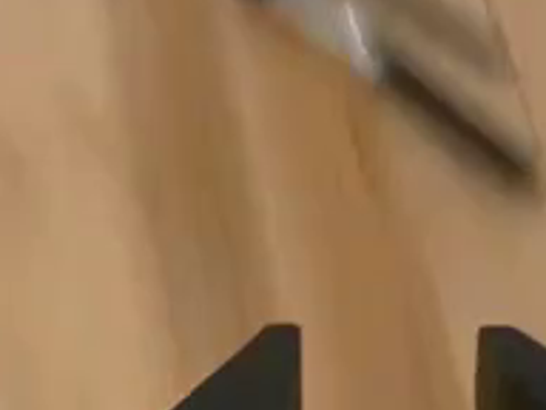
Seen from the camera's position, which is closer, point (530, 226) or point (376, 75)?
point (530, 226)

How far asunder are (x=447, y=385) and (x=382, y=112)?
8.9 cm

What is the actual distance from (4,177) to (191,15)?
8.2 centimetres

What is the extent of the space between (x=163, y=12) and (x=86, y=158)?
0.058 m

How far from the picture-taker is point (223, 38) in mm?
307

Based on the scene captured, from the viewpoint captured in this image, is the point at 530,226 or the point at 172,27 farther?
the point at 172,27

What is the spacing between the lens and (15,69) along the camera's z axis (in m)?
0.307

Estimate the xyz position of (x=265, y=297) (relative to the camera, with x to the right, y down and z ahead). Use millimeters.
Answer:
(-2, 27, 271)

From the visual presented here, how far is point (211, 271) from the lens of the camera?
10.84 inches

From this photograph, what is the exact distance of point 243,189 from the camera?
285mm

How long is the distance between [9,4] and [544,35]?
0.180 metres

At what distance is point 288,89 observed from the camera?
0.979 ft

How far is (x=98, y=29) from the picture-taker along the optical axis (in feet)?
1.022

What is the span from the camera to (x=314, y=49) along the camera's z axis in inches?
11.95

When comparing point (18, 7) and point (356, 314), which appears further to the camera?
point (18, 7)

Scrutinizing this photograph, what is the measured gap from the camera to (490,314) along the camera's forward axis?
0.870ft

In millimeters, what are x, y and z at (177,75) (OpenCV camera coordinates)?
(-31, -42, 303)

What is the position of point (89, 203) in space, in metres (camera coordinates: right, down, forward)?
(-0.056, 0.000, 0.287)

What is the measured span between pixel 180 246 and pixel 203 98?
51 mm

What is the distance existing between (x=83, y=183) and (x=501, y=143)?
13.1 centimetres

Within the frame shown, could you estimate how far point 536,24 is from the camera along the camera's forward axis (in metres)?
0.303
